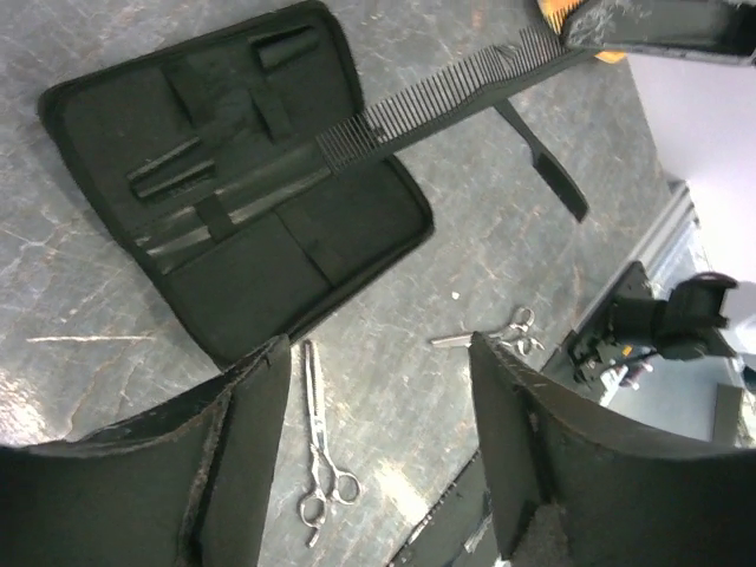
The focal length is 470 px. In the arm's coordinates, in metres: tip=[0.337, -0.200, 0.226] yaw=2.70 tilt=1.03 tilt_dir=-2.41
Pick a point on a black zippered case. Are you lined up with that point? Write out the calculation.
Black zippered case: pixel (161, 132)
Spot straight below the gripper: (223, 320)
Offset right in the image ≈ -0.041 m
Offset up in the image ≈ 0.123 m
Image right, in the arm's axes = (cos(yaw), sin(yaw)) = (cos(2.70), sin(2.70)) = (-0.904, 0.427)
Image up, in the arm's axes = (-sin(yaw), cos(yaw)) = (-0.427, -0.904)
Move = offset right × image right + offset up × image up = -0.041 × (-0.904, 0.427) + 0.123 × (-0.427, -0.904) = (-0.015, -0.129) m
New position = tip + move = (0.337, -0.200) + (-0.015, -0.129) = (0.322, -0.329) m
Length of the move = √((-0.015)² + (-0.129)²) = 0.130 m
Lined up (within 0.02 m)? 0.130 ≥ 0.02, so no
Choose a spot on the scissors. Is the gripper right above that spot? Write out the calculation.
Scissors: pixel (343, 478)
Spot straight below the gripper: (223, 320)
Offset right in the image ≈ 0.106 m
Offset up in the image ≈ -0.138 m
Image right, in the arm's axes = (cos(yaw), sin(yaw)) = (cos(2.70), sin(2.70)) = (-0.904, 0.427)
Image up, in the arm's axes = (-sin(yaw), cos(yaw)) = (-0.427, -0.904)
Move = offset right × image right + offset up × image up = 0.106 × (-0.904, 0.427) + (-0.138) × (-0.427, -0.904) = (-0.037, 0.170) m
New position = tip + move = (0.337, -0.200) + (-0.037, 0.170) = (0.300, -0.030) m
Length of the move = √((-0.037)² + 0.170²) = 0.174 m
Lined up (within 0.02 m)? 0.174 ≥ 0.02, so no
